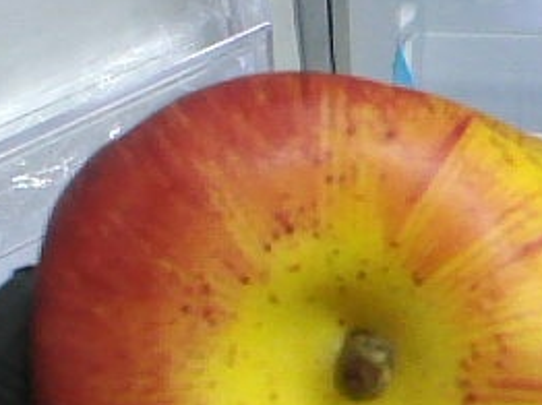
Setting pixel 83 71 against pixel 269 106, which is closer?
pixel 269 106

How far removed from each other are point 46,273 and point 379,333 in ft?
0.106

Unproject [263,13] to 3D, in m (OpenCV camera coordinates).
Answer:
(-0.004, -0.088, 0.468)

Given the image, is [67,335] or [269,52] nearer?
[67,335]

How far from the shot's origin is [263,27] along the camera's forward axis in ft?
1.525

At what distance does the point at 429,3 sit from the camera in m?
1.210

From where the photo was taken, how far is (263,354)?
0.094 metres

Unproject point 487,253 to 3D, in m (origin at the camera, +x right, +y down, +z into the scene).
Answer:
(0.020, 0.005, 0.096)

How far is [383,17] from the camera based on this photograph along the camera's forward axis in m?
0.717

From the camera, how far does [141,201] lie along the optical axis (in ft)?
0.322

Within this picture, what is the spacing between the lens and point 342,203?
0.316ft

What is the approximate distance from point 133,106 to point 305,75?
39.5 cm

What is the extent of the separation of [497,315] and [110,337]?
3.4 centimetres

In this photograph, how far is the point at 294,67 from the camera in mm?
638

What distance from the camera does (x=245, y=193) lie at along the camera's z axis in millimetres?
96

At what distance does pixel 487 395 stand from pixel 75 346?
1.42 inches

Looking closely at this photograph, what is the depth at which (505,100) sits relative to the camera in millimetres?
1201

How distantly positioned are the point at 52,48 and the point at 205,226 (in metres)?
0.455

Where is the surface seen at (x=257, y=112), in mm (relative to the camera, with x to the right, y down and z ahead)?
(-1, -9, 101)

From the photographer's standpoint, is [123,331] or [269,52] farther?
[269,52]

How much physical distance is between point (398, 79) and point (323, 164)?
2.551 feet
